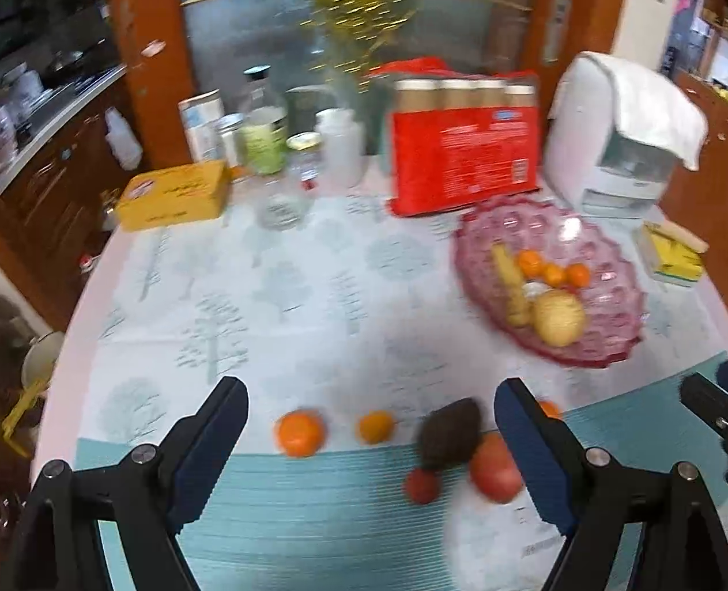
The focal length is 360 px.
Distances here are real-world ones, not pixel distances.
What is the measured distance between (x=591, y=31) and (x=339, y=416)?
0.750m

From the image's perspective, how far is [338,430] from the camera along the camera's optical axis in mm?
328

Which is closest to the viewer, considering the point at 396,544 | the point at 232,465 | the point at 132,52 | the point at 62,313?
the point at 396,544

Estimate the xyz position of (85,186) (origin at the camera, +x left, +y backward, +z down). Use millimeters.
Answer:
(1196, -1121, -457)

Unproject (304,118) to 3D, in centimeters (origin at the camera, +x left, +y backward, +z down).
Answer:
(9.9, -53.2, -29.4)

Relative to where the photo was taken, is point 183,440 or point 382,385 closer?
point 183,440

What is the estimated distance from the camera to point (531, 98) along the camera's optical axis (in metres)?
0.470

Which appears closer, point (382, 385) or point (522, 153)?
point (382, 385)

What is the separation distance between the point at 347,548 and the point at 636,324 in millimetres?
399

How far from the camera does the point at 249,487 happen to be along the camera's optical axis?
28.6cm

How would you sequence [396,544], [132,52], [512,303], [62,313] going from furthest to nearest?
1. [62,313]
2. [132,52]
3. [512,303]
4. [396,544]

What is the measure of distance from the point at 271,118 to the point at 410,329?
37.2 cm

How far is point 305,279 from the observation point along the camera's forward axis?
0.440m

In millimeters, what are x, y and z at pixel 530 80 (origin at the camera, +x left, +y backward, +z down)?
(-278, -467, -359)

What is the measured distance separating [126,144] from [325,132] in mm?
1447

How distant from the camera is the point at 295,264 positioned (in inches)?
17.91

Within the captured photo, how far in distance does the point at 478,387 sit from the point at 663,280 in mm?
442

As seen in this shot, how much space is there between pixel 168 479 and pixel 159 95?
2.171 ft

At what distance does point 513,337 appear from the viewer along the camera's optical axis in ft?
1.055

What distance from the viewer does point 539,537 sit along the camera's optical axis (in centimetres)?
25.5

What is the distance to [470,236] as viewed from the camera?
426mm

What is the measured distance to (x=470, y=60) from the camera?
0.527 meters
